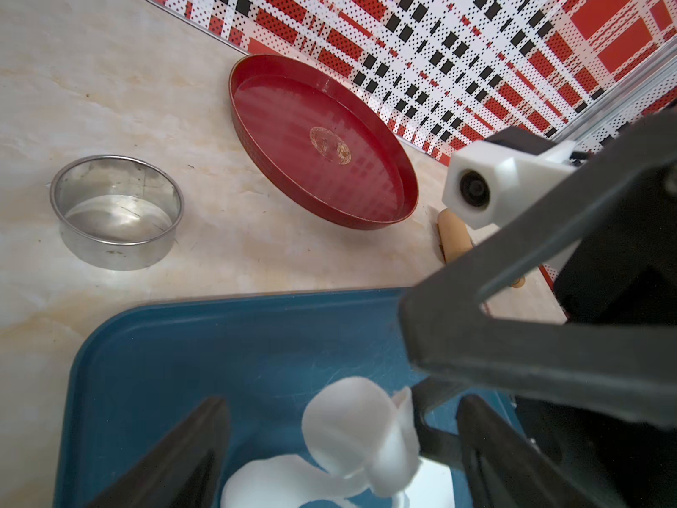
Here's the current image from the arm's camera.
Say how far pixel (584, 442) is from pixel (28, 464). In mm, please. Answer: ~239 mm
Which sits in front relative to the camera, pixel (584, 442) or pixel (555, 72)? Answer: pixel (584, 442)
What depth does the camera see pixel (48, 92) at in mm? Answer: ~232 mm
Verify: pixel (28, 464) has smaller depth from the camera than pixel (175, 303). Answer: yes
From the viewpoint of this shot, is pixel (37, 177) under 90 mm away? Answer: no
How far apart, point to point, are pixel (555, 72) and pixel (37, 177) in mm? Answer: ~810 mm
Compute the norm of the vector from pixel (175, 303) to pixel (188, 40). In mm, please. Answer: ~357 mm
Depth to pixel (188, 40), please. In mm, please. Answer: ~373 mm
